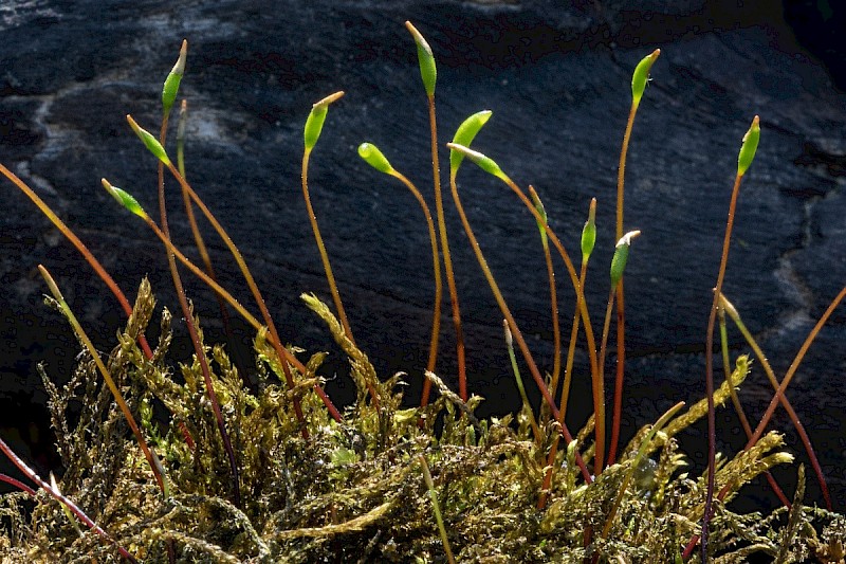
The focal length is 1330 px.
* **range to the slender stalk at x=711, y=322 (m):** 0.052
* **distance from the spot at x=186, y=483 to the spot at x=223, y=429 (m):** 0.004
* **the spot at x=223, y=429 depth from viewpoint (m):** 0.053
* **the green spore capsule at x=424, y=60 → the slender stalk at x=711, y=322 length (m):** 0.015
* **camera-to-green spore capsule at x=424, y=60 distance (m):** 0.051
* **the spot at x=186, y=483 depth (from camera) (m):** 0.056
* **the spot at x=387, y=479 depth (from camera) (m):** 0.051
